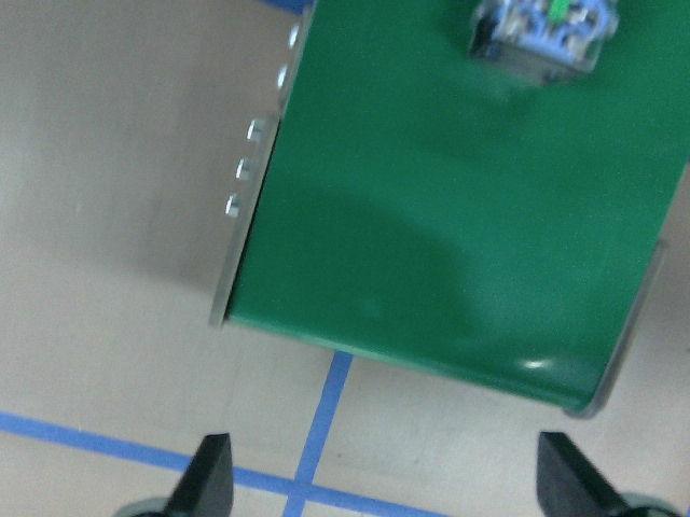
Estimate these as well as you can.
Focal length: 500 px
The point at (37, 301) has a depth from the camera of 9.5 inches.
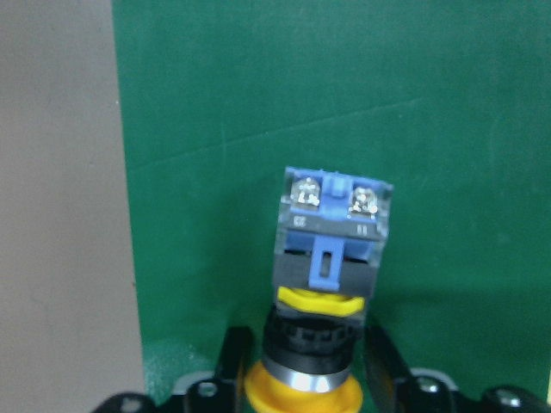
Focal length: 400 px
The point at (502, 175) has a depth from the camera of 5.2 inches.
